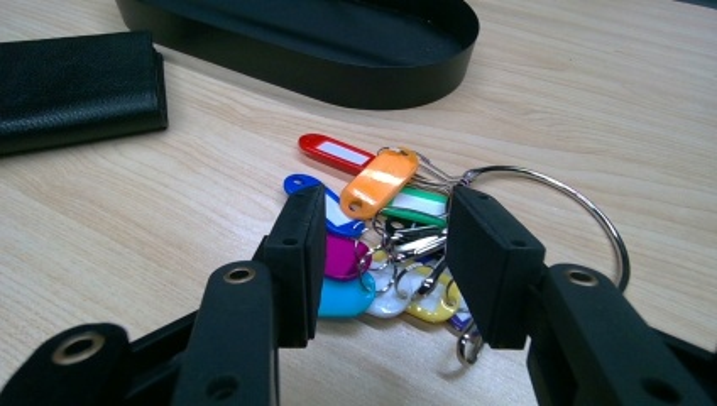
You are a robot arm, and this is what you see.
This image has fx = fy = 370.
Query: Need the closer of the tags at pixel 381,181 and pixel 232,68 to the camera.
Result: the tags at pixel 381,181
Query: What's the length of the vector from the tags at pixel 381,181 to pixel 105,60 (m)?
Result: 0.183 m
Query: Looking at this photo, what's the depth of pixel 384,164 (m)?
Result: 0.182 m
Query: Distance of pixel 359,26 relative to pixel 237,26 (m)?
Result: 0.099 m
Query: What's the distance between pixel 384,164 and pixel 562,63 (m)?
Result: 0.211 m
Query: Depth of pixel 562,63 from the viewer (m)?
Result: 0.294 m
